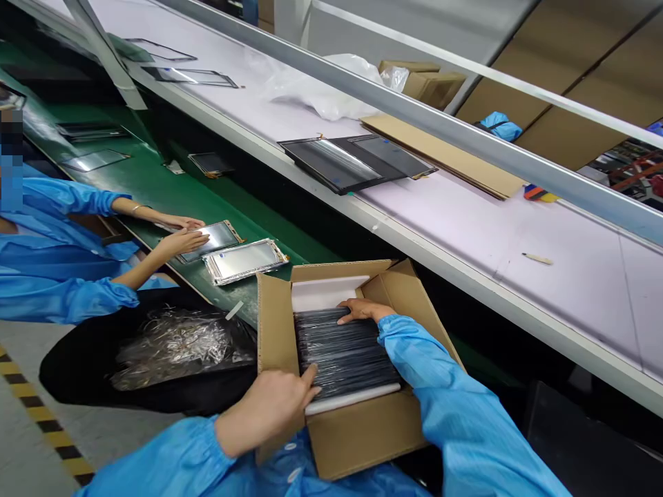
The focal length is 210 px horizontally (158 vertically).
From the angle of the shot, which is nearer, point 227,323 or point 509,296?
point 509,296

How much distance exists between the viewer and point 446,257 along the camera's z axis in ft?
1.271

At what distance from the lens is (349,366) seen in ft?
1.732

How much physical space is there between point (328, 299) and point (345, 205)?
0.483 metres

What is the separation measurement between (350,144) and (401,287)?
0.463 metres

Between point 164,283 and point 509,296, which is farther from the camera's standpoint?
point 164,283

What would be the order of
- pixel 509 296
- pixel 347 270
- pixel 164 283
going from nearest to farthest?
1. pixel 509 296
2. pixel 347 270
3. pixel 164 283

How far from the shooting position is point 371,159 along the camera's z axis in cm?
45.1

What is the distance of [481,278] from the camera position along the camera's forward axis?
0.369 metres

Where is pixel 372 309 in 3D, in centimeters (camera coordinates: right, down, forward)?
(10.1, 19.2, 51.1)

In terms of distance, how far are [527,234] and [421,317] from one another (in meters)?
0.372

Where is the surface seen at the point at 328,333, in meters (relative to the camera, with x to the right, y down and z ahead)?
(-0.005, 0.293, 0.570)

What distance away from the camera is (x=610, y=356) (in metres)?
0.323

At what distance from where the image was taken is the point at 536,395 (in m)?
0.374

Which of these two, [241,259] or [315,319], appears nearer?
[315,319]

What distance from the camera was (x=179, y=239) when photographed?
692 millimetres

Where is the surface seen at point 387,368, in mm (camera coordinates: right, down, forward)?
(140, 390, 527)

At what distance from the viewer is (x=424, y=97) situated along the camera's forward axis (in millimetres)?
995

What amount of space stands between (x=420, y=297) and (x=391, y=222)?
24.2cm

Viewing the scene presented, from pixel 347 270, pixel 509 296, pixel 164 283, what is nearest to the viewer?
pixel 509 296

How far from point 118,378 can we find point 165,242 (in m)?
0.762

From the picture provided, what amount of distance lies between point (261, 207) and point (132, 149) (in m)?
0.680

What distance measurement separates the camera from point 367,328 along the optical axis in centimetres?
58.6
